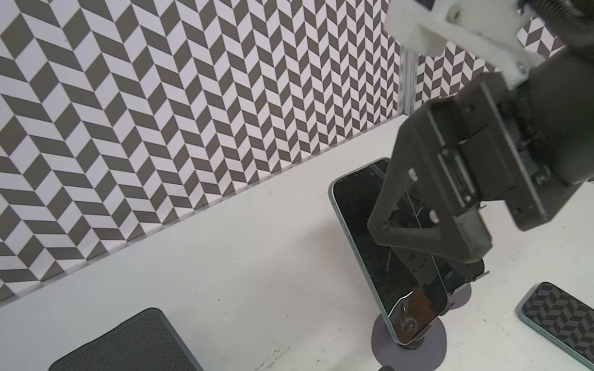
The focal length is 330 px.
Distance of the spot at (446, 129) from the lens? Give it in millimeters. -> The camera is 141 mm from the spot at (446, 129).
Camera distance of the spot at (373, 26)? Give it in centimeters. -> I'd estimate 72 cm.
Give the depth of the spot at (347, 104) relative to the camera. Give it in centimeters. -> Its depth is about 75 cm.
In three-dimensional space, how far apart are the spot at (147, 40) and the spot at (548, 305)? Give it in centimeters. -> Just about 58 cm.
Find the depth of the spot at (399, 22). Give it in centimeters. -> That's 19 cm.
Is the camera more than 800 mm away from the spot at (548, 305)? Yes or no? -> No
